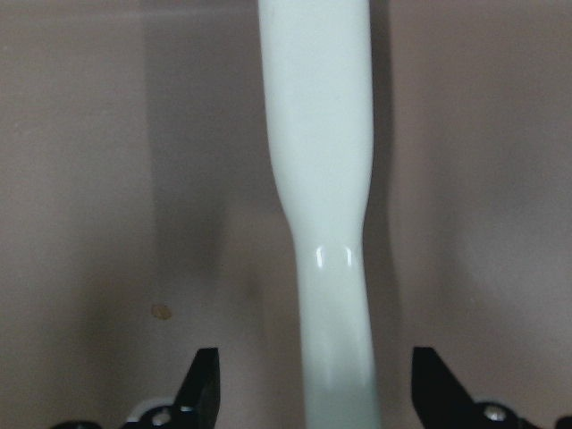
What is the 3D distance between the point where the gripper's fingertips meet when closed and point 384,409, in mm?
69

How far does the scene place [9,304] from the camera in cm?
20.3

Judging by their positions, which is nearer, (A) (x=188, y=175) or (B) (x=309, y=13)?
(B) (x=309, y=13)

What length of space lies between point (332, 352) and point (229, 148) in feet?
0.352

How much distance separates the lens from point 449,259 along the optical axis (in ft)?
0.671

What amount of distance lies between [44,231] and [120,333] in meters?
0.062

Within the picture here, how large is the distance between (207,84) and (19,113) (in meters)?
0.092

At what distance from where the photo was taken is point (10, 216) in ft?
0.660

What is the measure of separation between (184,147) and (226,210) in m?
0.036

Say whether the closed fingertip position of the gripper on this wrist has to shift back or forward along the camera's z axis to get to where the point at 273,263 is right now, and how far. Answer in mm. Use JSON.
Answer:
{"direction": "forward", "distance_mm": 43}

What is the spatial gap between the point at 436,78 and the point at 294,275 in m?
0.119

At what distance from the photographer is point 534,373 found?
20.7cm

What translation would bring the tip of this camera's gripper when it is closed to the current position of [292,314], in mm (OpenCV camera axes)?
(-10, -9, 44)

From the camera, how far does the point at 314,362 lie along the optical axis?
149 mm

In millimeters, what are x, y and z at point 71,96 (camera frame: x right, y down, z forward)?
(-104, -58, 200)

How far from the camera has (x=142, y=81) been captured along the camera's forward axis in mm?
200

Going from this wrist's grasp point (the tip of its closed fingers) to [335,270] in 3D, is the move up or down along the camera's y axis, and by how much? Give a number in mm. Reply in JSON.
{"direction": "up", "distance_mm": 38}

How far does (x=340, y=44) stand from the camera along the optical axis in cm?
14.4

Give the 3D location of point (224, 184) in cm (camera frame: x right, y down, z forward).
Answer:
(-3.1, -1.5, 20.2)

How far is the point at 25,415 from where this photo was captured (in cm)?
20.5

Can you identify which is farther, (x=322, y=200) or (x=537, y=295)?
(x=537, y=295)

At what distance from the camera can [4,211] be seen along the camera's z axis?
20.1 cm

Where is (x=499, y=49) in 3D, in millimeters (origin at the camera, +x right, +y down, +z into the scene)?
(103, -81, 201)

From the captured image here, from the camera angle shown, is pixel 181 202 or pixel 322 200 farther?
pixel 181 202

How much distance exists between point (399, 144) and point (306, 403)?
125mm
